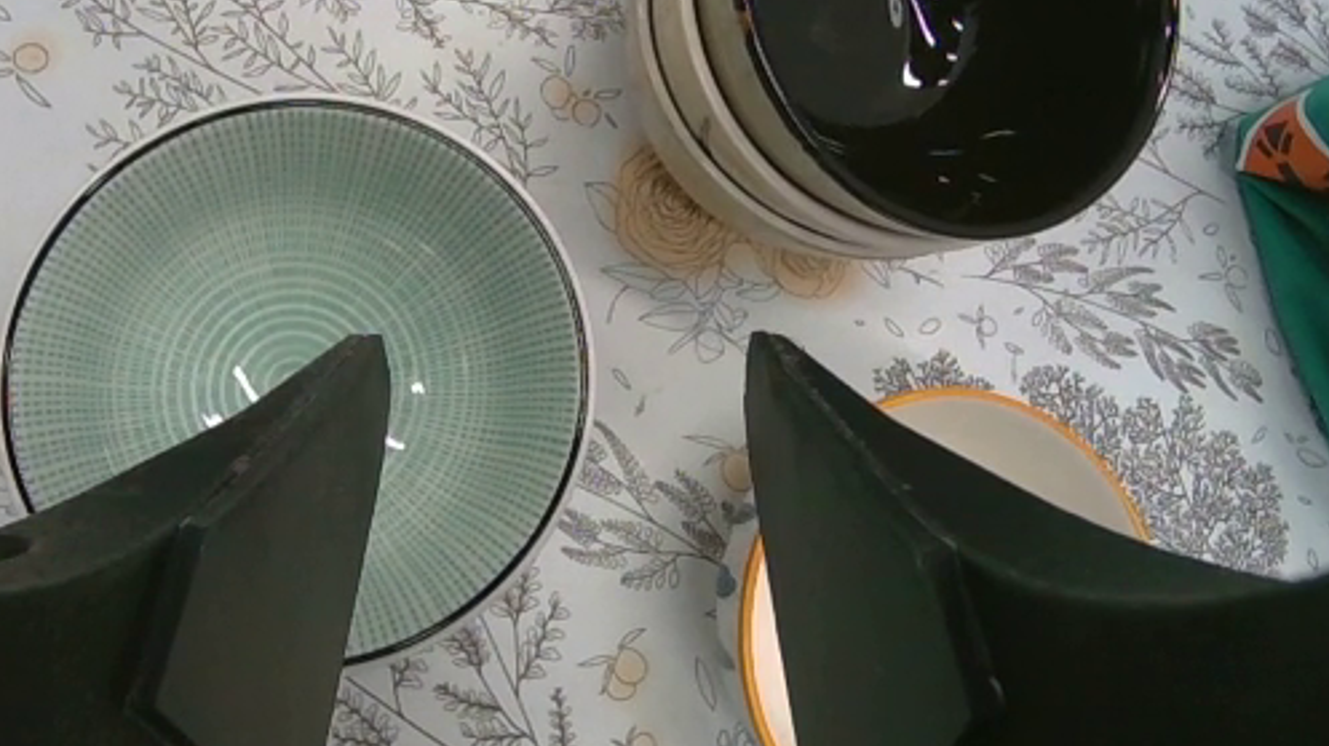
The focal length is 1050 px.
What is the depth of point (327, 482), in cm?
11.3
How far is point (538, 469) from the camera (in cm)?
22.0
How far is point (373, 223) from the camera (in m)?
0.25
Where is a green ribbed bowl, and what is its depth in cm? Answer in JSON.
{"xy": [290, 295], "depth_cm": 25.2}
